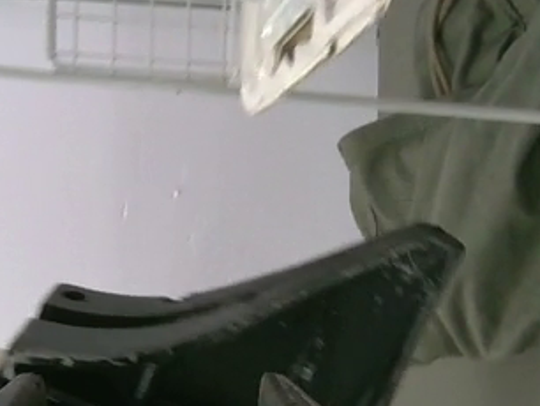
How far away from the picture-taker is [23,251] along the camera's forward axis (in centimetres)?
70.7

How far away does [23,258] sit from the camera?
70.6 cm

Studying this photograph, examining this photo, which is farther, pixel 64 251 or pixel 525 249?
pixel 64 251

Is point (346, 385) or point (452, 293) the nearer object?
point (346, 385)

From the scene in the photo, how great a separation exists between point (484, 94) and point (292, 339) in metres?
0.286

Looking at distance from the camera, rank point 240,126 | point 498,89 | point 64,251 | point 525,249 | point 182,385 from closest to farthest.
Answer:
point 182,385 < point 525,249 < point 498,89 < point 64,251 < point 240,126

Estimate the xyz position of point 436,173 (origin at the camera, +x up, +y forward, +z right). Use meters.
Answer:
(0.016, 0.448, 0.101)

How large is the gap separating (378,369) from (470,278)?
0.230 m

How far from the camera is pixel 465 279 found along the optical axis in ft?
1.339

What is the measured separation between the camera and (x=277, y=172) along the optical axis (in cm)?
79.3

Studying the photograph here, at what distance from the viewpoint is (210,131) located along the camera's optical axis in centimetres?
77.4

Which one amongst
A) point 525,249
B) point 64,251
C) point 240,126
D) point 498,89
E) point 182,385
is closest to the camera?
point 182,385

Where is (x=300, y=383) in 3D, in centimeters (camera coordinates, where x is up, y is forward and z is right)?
(-5.0, 19.0, 0.9)

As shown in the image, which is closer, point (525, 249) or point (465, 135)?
point (525, 249)

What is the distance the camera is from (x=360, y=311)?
18.8cm

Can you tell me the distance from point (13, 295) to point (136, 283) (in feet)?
0.436

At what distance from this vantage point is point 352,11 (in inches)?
5.68

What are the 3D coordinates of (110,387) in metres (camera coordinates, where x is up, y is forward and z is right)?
(-0.049, 0.178, -0.042)

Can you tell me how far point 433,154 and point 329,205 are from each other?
0.351 m

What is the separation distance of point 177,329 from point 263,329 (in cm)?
2.4

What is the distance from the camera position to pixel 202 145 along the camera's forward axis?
0.771 metres

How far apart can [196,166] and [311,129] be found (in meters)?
0.138

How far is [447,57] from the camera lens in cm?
51.9
